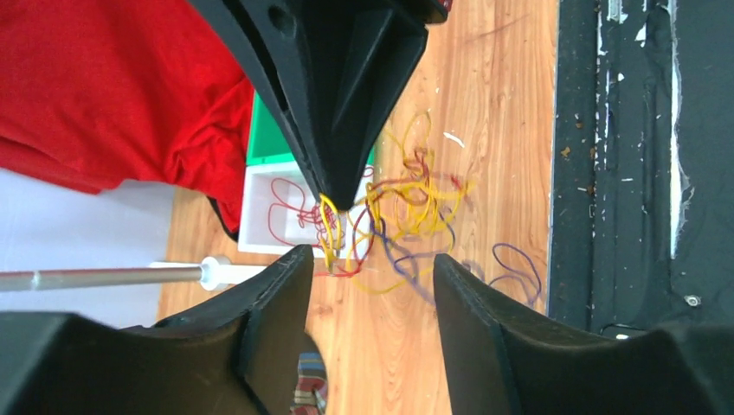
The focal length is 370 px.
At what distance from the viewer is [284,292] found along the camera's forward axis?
104mm

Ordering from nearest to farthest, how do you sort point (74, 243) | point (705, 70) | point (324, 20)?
point (324, 20)
point (705, 70)
point (74, 243)

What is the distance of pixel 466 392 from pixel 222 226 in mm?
619

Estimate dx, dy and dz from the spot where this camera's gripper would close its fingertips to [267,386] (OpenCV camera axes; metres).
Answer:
(-0.025, 0.024, -0.059)

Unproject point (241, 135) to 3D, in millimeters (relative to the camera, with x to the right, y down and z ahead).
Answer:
(-228, -132, 645)

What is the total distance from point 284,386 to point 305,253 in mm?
45

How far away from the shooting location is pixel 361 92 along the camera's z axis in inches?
5.69

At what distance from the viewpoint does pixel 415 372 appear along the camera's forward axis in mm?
440

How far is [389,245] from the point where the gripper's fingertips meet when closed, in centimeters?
33.3

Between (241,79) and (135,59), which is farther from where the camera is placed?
(241,79)

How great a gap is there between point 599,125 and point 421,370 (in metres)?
0.329

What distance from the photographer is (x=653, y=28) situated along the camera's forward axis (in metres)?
0.359

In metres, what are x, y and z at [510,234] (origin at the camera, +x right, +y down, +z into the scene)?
(0.148, 0.025, 0.405)

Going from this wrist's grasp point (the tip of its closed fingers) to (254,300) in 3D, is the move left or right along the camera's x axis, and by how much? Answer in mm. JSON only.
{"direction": "left", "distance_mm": 28}

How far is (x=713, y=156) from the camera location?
0.320 m

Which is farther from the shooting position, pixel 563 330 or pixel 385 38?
pixel 385 38

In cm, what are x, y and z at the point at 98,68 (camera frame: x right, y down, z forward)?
(-39.5, -20.5, 52.9)

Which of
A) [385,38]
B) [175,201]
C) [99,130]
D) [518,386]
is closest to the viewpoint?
[518,386]

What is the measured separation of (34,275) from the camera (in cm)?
42.3

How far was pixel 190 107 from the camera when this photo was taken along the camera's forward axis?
2.102 ft

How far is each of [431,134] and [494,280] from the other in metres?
0.193

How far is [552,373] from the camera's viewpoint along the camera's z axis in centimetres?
5.0

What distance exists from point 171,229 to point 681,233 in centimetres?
79.9

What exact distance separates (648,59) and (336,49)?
37.4cm

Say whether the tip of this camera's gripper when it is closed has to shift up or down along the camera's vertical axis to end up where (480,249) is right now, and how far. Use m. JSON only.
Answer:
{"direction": "down", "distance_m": 0.024}

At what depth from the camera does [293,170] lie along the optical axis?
48.6 cm
